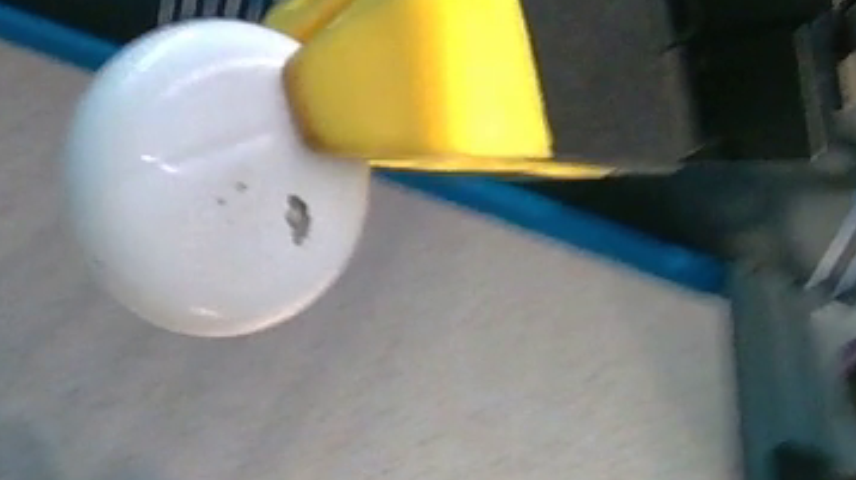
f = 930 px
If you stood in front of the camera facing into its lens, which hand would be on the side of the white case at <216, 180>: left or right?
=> right
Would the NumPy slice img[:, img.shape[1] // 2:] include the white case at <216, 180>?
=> no
